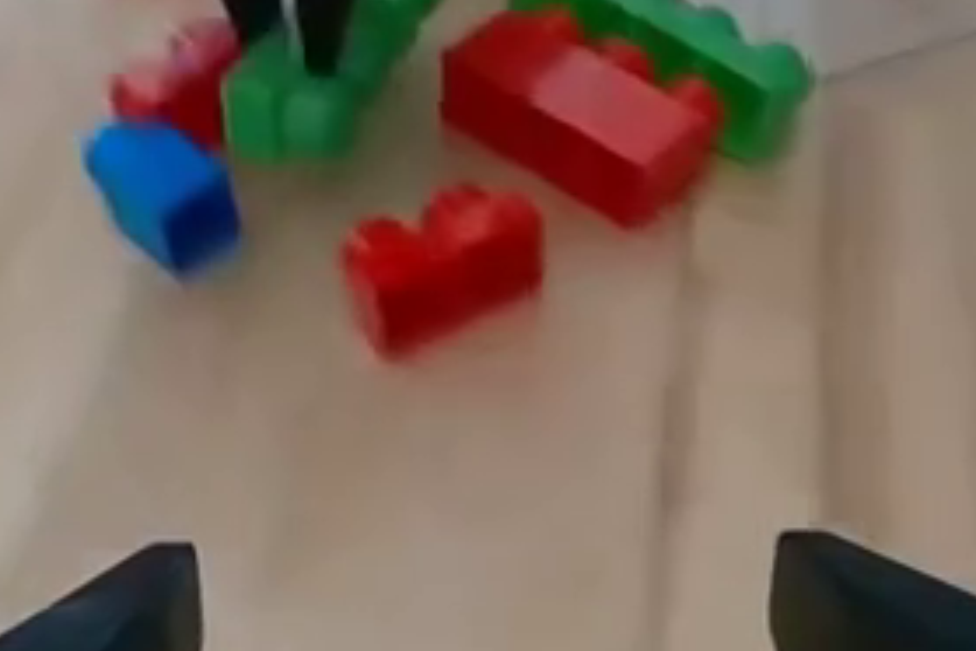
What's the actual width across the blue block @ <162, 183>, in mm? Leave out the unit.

41

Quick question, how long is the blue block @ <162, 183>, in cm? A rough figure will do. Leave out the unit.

6

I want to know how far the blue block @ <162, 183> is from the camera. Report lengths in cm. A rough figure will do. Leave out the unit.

39

